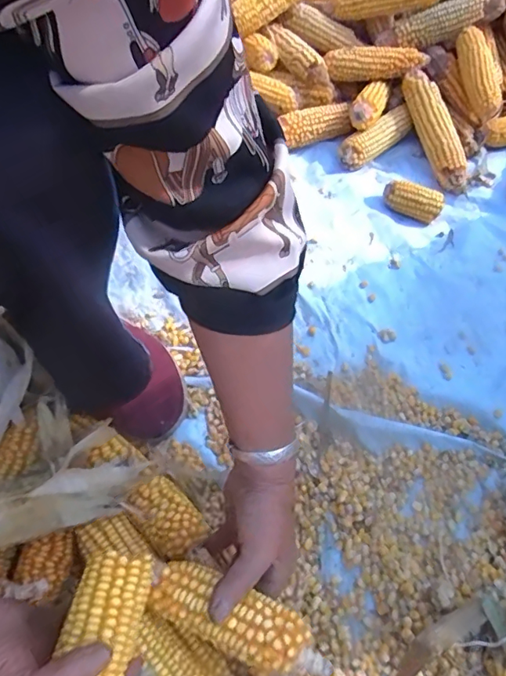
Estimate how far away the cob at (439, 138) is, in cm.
76.1
